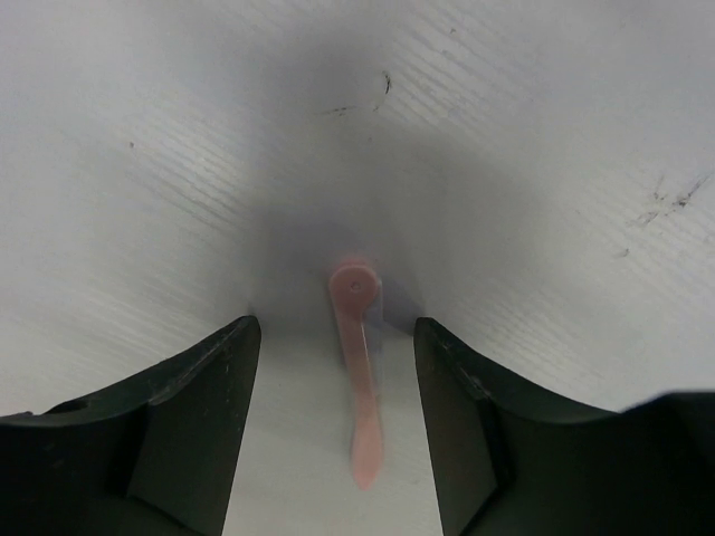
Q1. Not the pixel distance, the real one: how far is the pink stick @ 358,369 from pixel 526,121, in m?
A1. approx. 0.096 m

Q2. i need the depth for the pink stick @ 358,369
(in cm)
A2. approx. 15.5 cm

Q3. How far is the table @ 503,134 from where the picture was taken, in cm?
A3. approx. 12.1 cm

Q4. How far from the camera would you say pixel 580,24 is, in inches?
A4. approx. 4.3 in

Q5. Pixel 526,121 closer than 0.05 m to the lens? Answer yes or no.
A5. no

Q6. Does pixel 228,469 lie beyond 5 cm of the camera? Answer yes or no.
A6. yes

